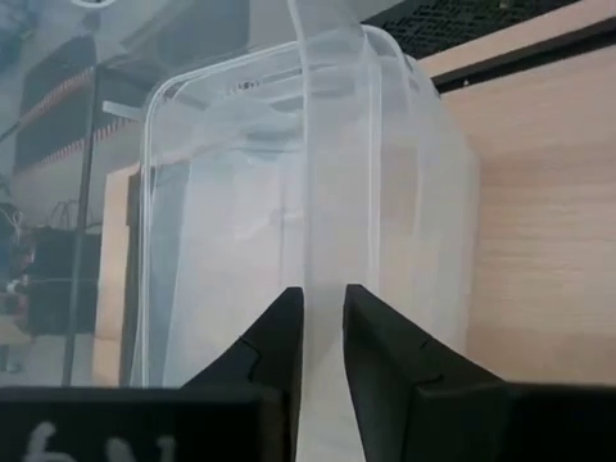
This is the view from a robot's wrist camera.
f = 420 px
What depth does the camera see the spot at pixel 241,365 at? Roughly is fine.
64 millimeters.
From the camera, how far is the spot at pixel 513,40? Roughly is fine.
236 millimeters.
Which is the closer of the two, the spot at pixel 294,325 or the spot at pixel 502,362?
The spot at pixel 294,325.
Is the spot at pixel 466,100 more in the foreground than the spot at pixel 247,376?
Nope.
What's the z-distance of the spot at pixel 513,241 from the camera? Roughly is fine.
221 millimeters.
